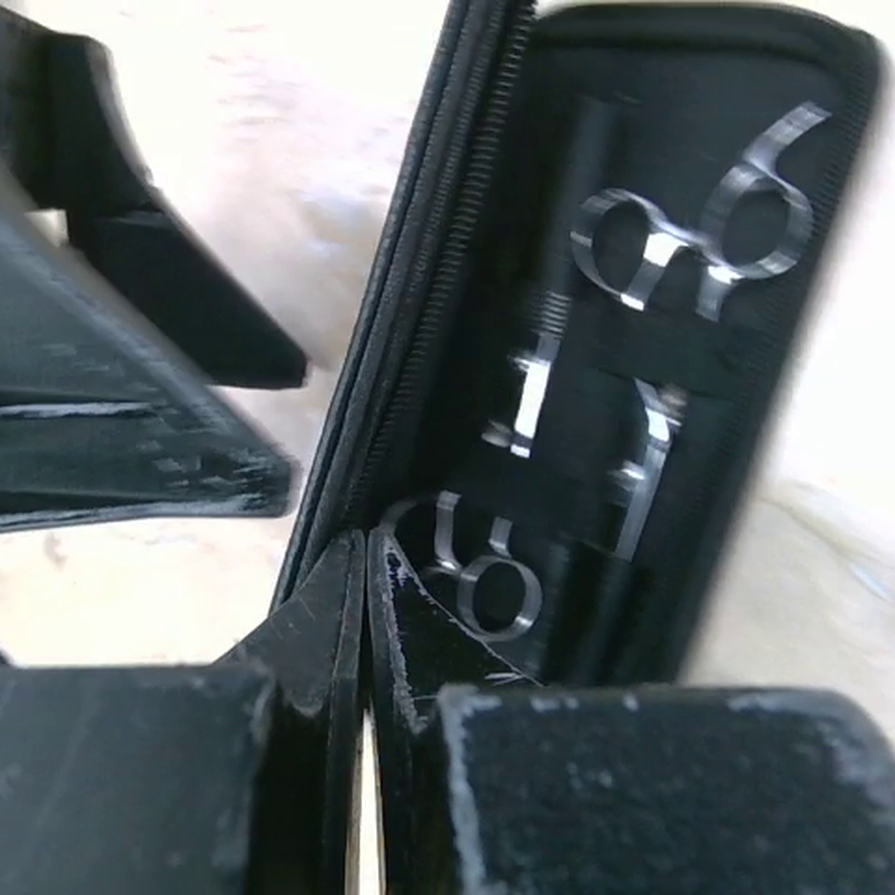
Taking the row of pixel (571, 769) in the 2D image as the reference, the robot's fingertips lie above it.
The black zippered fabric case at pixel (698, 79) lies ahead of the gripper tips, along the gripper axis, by 117 millimeters.
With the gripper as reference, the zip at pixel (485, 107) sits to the right.
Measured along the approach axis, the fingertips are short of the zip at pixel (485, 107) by 52 millimeters.
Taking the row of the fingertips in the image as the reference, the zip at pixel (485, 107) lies above it.
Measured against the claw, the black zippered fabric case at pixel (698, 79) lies right.
